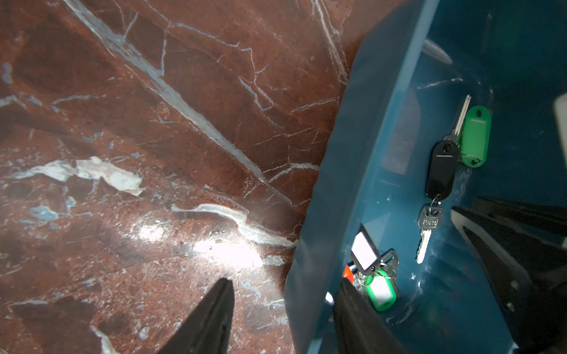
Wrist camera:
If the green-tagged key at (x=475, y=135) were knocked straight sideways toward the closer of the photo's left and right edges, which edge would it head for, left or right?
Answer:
right
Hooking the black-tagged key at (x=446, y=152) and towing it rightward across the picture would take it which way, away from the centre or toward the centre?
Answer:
away from the centre
